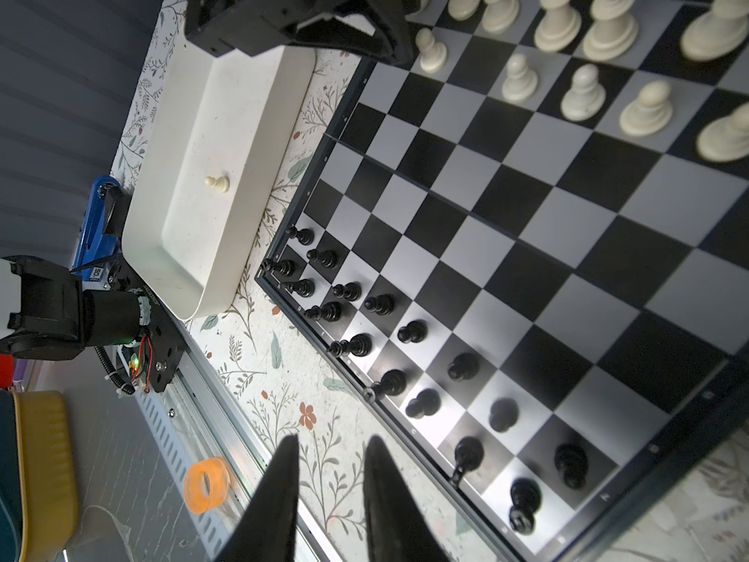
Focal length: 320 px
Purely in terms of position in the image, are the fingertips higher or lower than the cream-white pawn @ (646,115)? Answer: The fingertips are lower in the image.
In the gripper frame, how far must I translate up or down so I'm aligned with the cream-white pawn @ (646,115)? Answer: Nudge it 8.3 centimeters up.
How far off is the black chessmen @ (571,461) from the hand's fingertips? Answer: 11.5 centimeters in a straight line.
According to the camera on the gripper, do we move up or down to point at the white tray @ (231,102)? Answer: That's a move up.
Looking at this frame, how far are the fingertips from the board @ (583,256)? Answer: 13.9 centimeters away.
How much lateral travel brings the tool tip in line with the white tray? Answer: Should be 10.6 centimeters to the left.
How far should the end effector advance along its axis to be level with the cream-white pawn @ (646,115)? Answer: That'd be 7.9 centimeters.
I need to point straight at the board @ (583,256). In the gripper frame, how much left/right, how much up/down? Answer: The gripper should go 11.7 centimeters to the right and 2.9 centimeters up.
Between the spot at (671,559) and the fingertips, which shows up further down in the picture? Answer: In the picture, the spot at (671,559) appears further down.
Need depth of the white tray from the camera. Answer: About 34.3 centimeters from the camera.
